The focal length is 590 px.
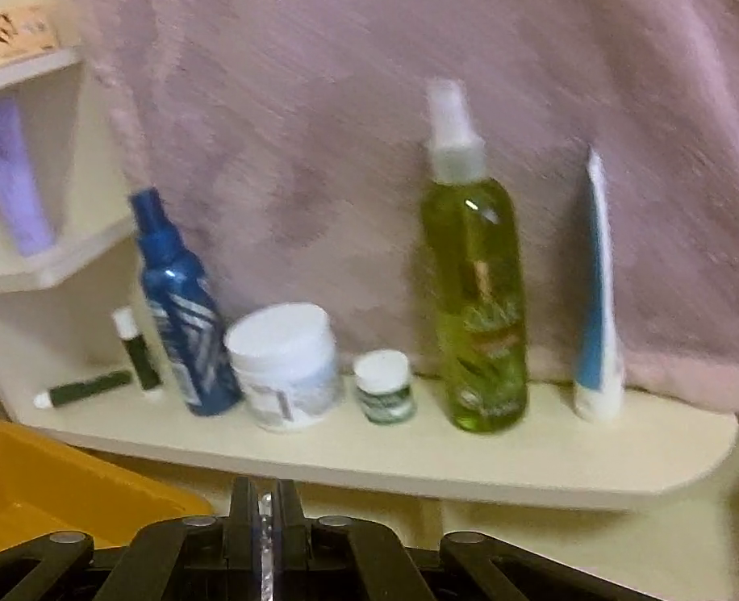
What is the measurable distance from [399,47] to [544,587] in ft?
0.900

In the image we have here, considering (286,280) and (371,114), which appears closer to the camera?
(371,114)

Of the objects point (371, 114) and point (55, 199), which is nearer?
point (371, 114)

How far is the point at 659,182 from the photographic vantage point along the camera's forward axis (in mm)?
284

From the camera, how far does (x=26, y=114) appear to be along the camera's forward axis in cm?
37.4

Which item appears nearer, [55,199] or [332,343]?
[332,343]

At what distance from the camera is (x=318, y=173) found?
13.42 inches

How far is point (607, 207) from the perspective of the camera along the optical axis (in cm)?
29.9

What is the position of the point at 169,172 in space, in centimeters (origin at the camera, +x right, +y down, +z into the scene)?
(-12.6, -8.4, 37.1)

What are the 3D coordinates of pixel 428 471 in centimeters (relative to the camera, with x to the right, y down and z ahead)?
(3.3, 9.0, 31.5)

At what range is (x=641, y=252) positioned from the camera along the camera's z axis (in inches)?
11.93

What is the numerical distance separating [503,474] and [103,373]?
14.43 inches

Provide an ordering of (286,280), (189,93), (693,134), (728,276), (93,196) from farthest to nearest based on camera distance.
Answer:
(93,196) → (286,280) → (189,93) → (728,276) → (693,134)

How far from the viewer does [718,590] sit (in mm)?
301

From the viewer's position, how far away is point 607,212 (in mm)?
300

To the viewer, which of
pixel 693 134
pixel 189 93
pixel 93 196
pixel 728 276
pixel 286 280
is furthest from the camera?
pixel 93 196

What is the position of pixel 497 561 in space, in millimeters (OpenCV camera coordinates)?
(20, 37, 82)

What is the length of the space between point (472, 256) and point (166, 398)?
0.260 metres

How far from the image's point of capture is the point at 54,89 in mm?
380

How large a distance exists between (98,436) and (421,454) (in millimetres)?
236

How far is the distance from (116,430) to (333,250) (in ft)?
0.676

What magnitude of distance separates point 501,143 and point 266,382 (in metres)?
0.188

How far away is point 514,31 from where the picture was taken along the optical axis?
0.272 metres
